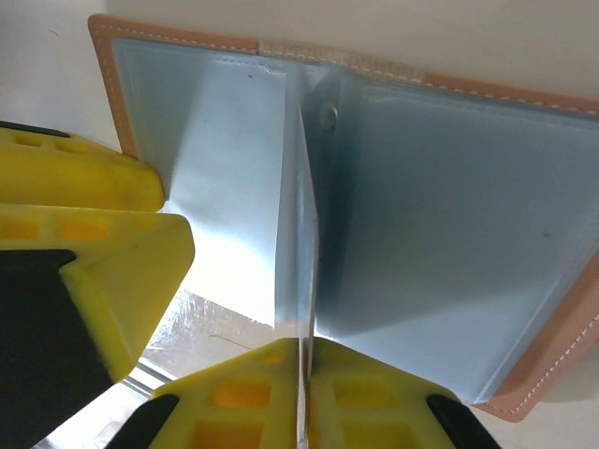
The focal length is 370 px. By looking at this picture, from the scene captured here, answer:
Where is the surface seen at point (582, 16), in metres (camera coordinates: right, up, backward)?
(0.053, 0.038, -0.067)

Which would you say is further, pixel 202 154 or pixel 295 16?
pixel 202 154

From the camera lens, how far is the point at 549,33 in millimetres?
71

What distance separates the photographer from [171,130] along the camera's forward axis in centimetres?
11.8

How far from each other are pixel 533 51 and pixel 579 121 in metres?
0.02

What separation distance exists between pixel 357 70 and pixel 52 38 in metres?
0.11

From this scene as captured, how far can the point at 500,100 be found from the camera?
0.257 ft

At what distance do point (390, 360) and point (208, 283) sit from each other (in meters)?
0.08

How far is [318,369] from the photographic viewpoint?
73 mm

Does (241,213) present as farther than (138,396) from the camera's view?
No

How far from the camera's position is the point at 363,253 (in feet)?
0.36

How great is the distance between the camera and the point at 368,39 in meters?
0.08

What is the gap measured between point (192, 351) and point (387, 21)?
0.18 meters

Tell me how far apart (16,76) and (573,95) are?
0.18 meters

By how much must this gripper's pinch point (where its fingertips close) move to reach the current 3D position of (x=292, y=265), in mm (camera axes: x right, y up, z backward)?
(-3, 20, -28)

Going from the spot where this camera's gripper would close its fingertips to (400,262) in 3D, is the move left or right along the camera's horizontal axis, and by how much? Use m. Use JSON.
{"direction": "right", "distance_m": 0.028}

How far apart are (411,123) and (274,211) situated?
0.157 ft

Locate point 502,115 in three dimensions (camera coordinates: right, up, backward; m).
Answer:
(0.044, 0.024, -0.079)

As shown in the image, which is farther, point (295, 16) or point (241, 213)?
point (241, 213)

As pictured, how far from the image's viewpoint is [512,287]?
0.319ft

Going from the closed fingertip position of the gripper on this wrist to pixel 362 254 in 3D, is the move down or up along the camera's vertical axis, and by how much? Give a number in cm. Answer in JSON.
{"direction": "up", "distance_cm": 2.5}

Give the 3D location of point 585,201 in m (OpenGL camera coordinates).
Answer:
(0.065, 0.005, -0.082)

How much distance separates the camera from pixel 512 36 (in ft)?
0.24

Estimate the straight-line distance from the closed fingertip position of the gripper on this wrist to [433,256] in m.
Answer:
0.04

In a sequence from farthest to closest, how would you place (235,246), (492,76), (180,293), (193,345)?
(193,345) > (180,293) > (235,246) > (492,76)

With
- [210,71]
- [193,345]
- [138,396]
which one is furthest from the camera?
[138,396]

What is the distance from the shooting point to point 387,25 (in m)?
0.08
